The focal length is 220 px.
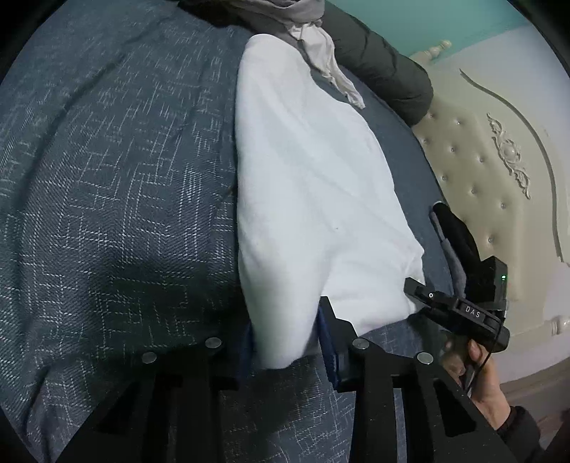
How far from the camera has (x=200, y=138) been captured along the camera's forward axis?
0.394 ft

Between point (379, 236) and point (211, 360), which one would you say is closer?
point (211, 360)

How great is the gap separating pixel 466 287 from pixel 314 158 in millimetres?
475

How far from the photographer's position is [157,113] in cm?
10.5

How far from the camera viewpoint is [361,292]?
161 millimetres

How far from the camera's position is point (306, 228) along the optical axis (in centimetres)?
13.5

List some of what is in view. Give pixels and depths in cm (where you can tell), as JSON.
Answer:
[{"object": "white garment", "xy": [314, 199], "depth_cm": 15.3}, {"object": "dark jacket", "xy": [385, 68], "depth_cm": 52.3}, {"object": "cream tufted headboard", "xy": [499, 171]}, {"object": "blue bedspread", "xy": [114, 199], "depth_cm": 8.1}]

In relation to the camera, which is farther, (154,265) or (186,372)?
(154,265)

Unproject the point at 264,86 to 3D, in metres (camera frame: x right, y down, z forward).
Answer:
(-0.018, -0.137, 0.159)

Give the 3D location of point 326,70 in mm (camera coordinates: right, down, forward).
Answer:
(84, -348, 342)

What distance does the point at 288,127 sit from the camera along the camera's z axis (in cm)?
16.2

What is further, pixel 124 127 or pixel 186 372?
pixel 124 127

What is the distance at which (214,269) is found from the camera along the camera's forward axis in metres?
0.108

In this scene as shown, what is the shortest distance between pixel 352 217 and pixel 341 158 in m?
0.064

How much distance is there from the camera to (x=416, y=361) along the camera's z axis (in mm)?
65

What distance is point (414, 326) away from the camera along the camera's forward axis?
242mm

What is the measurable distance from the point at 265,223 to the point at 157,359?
0.086 meters
